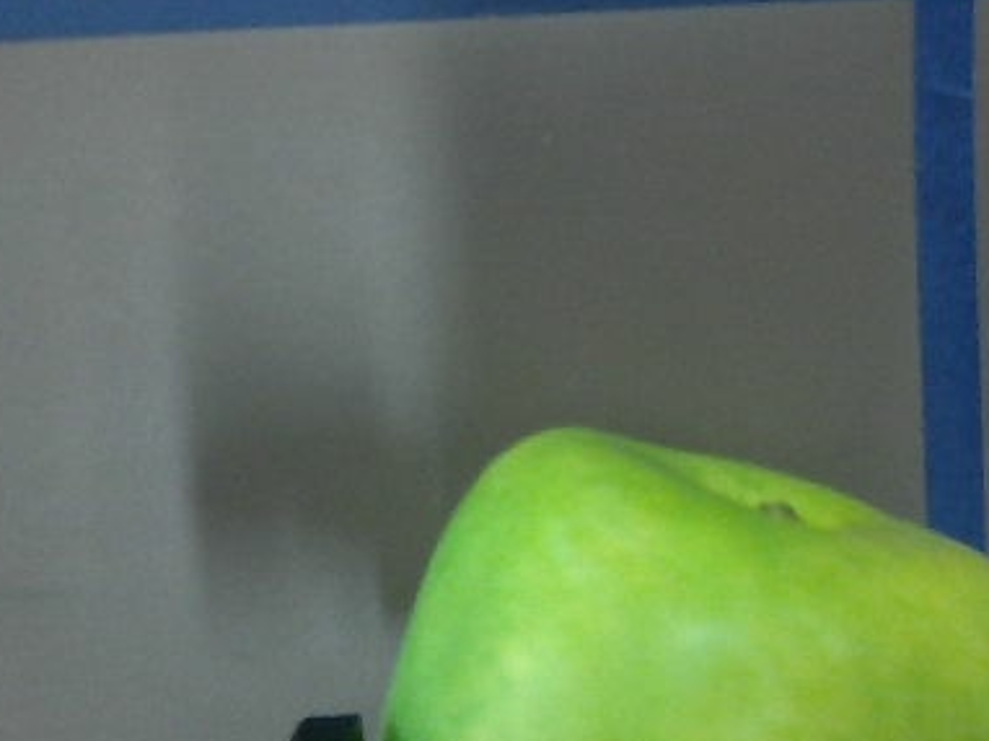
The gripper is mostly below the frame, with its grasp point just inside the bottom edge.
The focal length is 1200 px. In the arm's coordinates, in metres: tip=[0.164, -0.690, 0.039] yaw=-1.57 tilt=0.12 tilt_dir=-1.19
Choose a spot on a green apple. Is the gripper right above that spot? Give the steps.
Green apple: at (708, 690)
Spot straight below the gripper: (724, 738)
Gap right in the image ≈ -0.004 m
Gap up in the image ≈ 0.013 m
Image right, in the arm's axes = (cos(yaw), sin(yaw)) = (cos(-1.57), sin(-1.57)) = (0.001, -1.000)
Image up, in the arm's axes = (-sin(yaw), cos(yaw)) = (1.000, 0.001)
Move = gap right · image right + gap up · image up = -0.004 · (0.001, -1.000) + 0.013 · (1.000, 0.001) = (0.013, 0.004) m
Goal = tip + move = (0.164, -0.690) + (0.013, 0.004) = (0.177, -0.686) m
Distance to move = √(0.013² + 0.004²) = 0.014 m
Lined up (within 0.02 m)? 0.014 < 0.02, so yes
